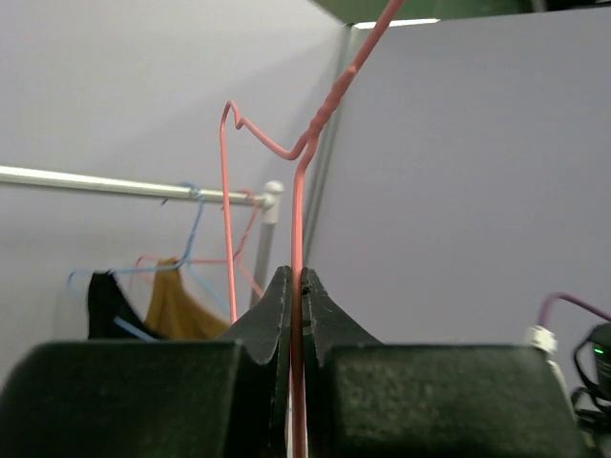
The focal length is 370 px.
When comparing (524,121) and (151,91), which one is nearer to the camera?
(151,91)

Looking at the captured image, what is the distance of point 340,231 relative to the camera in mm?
963

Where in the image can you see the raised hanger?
(326, 107)

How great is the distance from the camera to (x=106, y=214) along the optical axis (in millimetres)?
595

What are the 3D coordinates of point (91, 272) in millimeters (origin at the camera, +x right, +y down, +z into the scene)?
(-352, 65, 602)

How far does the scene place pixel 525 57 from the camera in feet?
2.330

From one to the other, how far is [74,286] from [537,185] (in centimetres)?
83.2

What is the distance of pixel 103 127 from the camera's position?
56.7 centimetres

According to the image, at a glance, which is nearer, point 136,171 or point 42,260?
point 42,260

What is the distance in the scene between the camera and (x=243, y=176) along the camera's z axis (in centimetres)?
80.8

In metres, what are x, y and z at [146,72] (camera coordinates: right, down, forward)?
(-0.257, -0.257, 0.591)

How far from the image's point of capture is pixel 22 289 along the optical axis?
53.2 centimetres

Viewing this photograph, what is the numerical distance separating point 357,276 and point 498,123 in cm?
45.9

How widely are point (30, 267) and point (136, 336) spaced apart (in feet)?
0.622

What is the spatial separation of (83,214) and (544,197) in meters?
0.799

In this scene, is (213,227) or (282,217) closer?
(213,227)

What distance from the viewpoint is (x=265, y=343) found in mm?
77

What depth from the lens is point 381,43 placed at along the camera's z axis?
0.894 m
